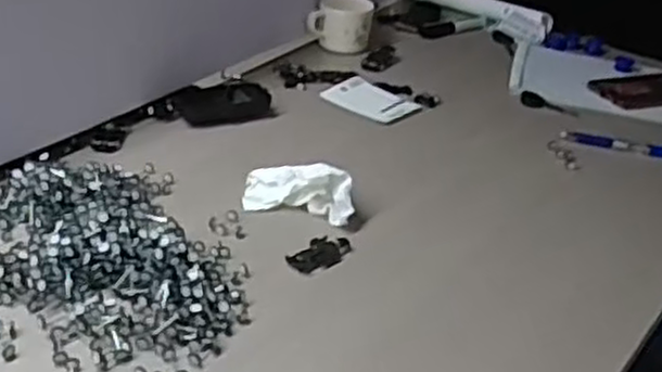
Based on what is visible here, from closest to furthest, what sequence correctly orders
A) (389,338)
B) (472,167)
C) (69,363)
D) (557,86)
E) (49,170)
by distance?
(69,363)
(389,338)
(49,170)
(472,167)
(557,86)

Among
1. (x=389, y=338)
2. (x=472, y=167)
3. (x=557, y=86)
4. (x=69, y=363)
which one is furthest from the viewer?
(x=557, y=86)

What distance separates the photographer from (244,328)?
2.139 feet

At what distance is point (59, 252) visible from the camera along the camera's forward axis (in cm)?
66.3

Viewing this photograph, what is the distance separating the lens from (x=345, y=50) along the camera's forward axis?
3.800 ft

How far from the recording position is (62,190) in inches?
29.82

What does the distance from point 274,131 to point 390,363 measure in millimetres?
381

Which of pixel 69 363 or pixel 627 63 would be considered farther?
pixel 627 63

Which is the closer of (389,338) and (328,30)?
(389,338)

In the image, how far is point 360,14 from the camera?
1.151 meters

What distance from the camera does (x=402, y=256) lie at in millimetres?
757

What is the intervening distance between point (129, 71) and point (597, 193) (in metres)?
0.838

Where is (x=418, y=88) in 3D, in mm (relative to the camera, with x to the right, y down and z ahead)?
(108, -123, 1080)

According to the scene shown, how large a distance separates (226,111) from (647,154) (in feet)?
1.536

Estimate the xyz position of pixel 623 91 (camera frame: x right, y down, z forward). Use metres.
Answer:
(0.366, -0.119, 1.105)

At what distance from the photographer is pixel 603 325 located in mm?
674

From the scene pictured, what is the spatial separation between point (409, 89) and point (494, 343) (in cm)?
47.7

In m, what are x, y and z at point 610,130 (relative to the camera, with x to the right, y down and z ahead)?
(0.319, -0.064, 1.006)

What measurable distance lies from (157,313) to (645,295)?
1.306 ft

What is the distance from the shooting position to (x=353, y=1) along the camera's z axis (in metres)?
1.165

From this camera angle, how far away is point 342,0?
1.173m

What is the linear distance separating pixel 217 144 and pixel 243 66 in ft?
0.653

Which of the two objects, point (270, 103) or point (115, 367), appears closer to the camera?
point (115, 367)
